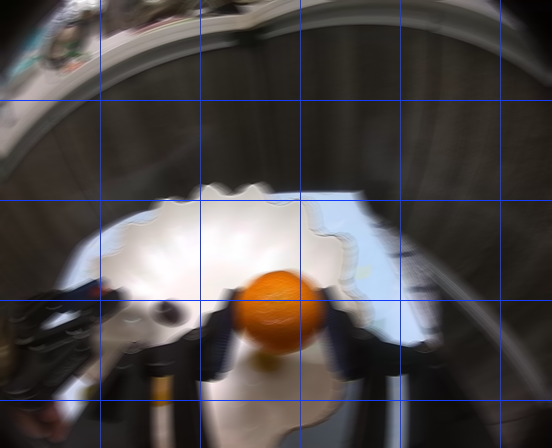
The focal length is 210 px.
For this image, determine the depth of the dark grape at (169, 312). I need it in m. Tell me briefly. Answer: Somewhere near 0.181m.
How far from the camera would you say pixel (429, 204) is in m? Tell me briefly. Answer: Pixel (429, 204) sits about 0.232m away.
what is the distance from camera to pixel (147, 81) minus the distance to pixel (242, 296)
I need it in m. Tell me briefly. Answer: By about 0.161m.
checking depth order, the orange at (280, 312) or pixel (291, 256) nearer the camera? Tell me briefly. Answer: Pretty sure it's the orange at (280, 312).
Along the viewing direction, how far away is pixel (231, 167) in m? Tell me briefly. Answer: 0.497m.
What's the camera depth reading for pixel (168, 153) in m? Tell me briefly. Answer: Depth: 0.383m.
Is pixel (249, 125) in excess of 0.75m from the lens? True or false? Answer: False
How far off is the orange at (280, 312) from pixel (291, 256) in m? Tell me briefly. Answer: Looks like 0.125m.
